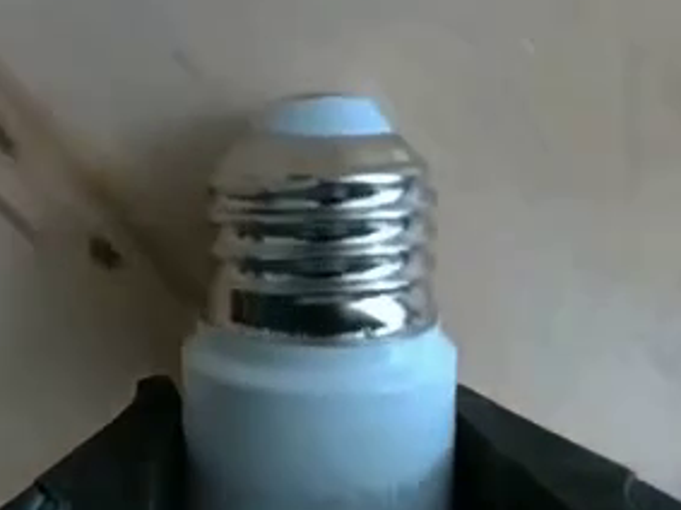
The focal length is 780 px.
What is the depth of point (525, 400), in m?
0.116
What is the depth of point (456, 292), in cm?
10.6
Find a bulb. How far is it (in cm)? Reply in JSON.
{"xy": [318, 352], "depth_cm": 8.0}
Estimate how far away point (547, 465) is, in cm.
7.8
